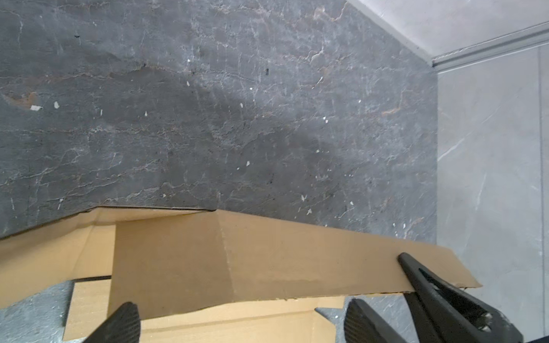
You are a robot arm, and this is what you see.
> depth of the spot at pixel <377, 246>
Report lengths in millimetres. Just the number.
215
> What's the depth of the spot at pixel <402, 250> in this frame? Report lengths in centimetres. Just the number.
23.9
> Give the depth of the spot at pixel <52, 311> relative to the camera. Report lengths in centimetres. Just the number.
19.1
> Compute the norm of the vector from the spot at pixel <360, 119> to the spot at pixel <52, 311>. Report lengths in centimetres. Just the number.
49.5
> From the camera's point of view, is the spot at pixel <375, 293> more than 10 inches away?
no
